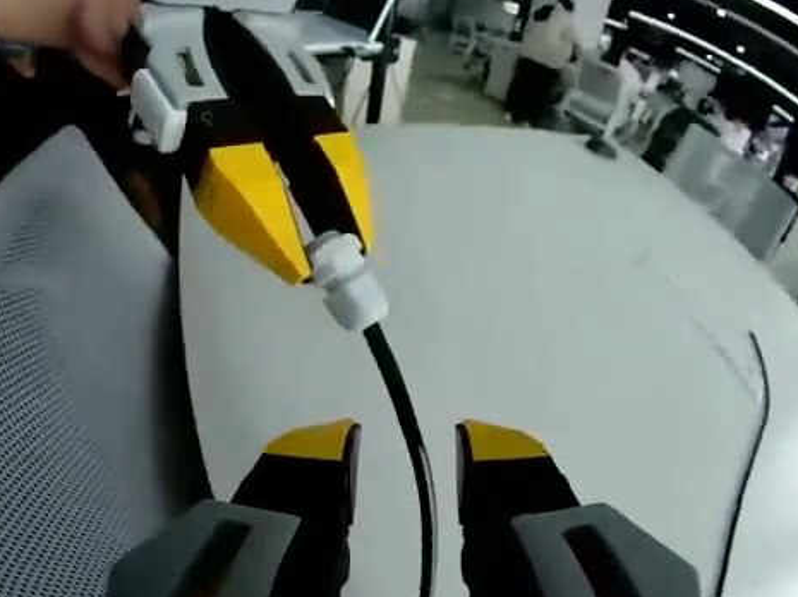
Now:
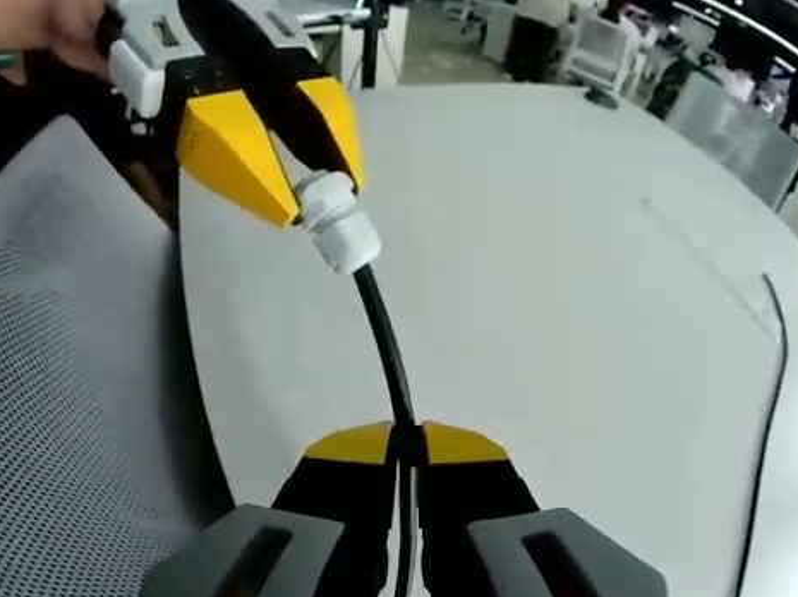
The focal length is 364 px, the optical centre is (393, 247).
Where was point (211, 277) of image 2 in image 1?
[210, 306]
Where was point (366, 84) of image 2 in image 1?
[372, 118]
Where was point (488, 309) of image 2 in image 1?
[482, 360]
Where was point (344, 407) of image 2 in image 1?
hidden
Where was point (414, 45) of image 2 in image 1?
[418, 76]
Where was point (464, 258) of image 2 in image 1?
[461, 307]
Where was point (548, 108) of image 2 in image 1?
[549, 156]
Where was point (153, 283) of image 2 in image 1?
[150, 305]
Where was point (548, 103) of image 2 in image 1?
[549, 151]
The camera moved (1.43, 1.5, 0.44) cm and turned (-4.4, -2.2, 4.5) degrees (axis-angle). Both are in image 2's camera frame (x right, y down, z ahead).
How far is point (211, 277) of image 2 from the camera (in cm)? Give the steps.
In image 1: (210, 306)
Lens distortion: too large to triangulate
Estimated depth ~ 28.2 cm
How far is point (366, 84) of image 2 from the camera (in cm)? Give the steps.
In image 1: (372, 118)
Lens distortion: too large to triangulate
Estimated depth ~ 76.6 cm
